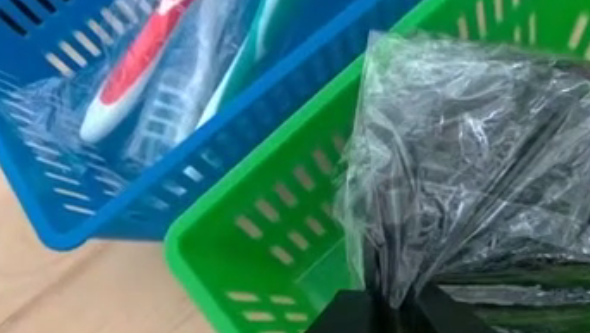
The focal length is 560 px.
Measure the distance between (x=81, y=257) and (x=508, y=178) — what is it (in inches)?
6.65

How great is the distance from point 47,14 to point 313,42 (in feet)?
0.393

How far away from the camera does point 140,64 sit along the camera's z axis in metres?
0.199

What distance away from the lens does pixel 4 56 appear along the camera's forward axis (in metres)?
0.216

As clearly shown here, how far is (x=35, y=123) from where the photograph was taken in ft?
0.647

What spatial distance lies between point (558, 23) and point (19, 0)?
187 mm

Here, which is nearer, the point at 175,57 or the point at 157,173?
the point at 157,173

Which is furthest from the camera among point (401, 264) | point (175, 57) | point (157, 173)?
point (175, 57)

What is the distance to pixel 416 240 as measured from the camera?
0.109 meters

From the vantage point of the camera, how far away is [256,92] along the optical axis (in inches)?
6.13

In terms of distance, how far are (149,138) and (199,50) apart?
36mm

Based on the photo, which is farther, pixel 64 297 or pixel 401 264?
pixel 64 297

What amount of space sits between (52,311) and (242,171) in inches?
4.55

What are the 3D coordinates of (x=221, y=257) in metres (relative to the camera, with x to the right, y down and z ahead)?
(-0.021, 0.026, 0.161)

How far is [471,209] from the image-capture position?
0.111 meters

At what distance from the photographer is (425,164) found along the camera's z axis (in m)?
0.116

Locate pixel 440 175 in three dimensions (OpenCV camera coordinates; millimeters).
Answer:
(30, 2, 115)

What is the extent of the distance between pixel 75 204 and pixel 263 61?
2.95 inches

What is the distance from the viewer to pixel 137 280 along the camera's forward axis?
0.689 feet

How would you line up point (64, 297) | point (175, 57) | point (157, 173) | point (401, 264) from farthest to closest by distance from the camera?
1. point (64, 297)
2. point (175, 57)
3. point (157, 173)
4. point (401, 264)

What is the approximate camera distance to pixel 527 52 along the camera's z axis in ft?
0.410

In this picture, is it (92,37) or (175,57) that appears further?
(92,37)

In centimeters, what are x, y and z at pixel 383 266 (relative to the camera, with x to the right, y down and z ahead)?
(1.7, 2.0, 10.7)
